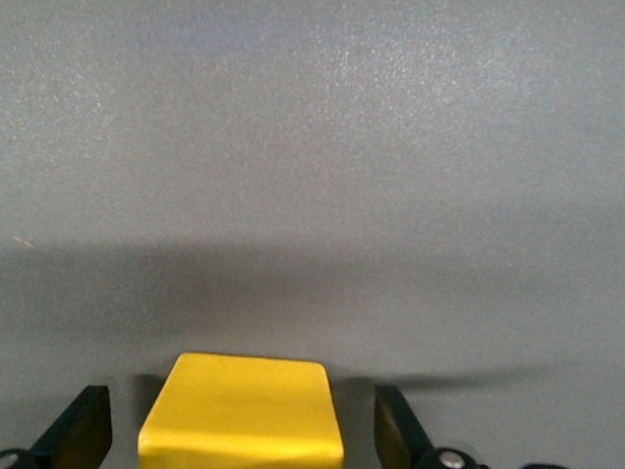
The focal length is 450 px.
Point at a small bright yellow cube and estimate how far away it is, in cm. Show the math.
Position in the image: (240, 441)
Endpoints: (139, 436), (339, 436)
Size in the image = 339 - 139 = 200 px
Physical size ≈ 4.7 cm
Distance from the camera = focal length × physical size / size in the image = 450 × 4.7 / 200 = 10.6 cm
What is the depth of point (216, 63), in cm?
14.0
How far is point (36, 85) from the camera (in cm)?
14.2
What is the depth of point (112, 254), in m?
0.149
